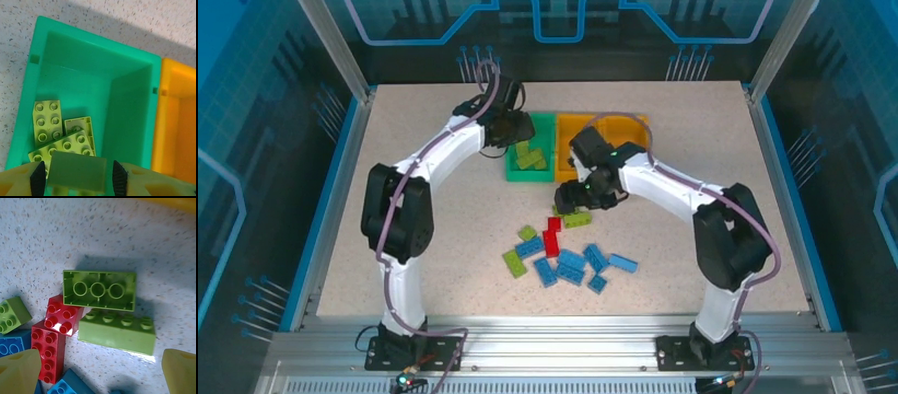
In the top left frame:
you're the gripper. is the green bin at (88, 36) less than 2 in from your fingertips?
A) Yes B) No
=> B
